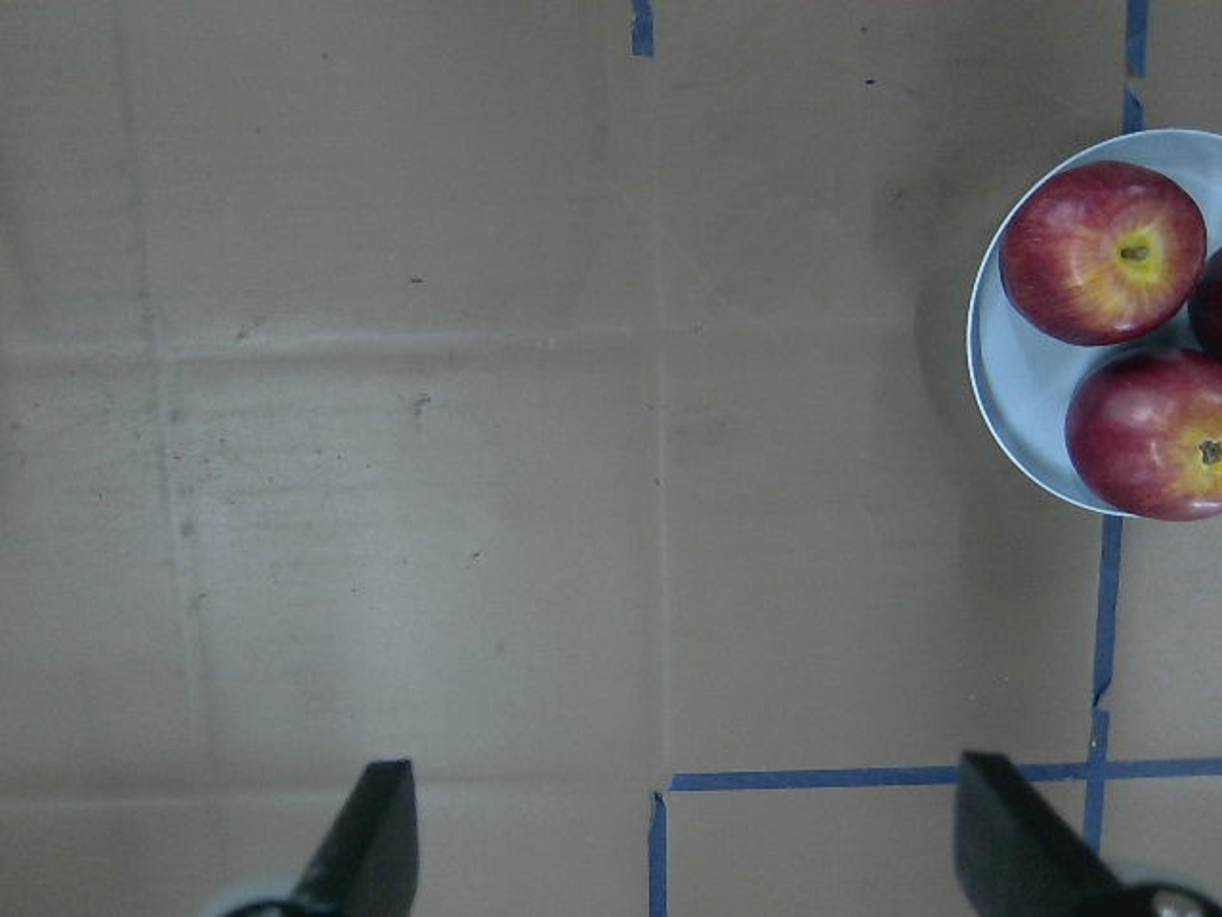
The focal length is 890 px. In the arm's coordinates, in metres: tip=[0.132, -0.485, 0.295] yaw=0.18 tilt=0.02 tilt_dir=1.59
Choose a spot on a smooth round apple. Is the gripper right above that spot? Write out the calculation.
Smooth round apple: pixel (1104, 243)
Where the gripper would land: (641, 526)
Error right in the picture: about 0.192 m
Error up in the picture: about 0.126 m
Picture right, in the arm's axes = (cos(yaw), sin(yaw)) = (cos(0.18), sin(0.18)) = (0.984, 0.179)
Picture up, in the arm's axes = (-sin(yaw), cos(yaw)) = (-0.179, 0.984)
Move = error right * picture right + error up * picture up = 0.192 * (0.984, 0.179) + 0.126 * (-0.179, 0.984) = (0.166, 0.158) m
New position = tip + move = (0.132, -0.485) + (0.166, 0.158) = (0.298, -0.327) m
Distance to move = sqrt(0.166^2 + 0.158^2) = 0.229 m
Lined up (within 0.02 m)? 0.229 >= 0.02, so no
